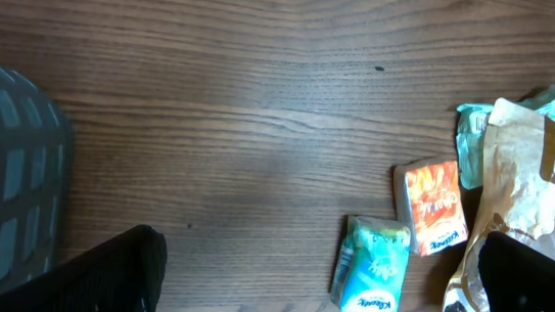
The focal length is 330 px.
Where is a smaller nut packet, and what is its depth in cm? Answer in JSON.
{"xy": [426, 188], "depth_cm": 27.8}
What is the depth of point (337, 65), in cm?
28.6
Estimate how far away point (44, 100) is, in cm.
19.2
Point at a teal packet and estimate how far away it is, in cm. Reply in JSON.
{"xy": [374, 251], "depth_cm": 25.9}
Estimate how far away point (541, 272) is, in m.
0.071
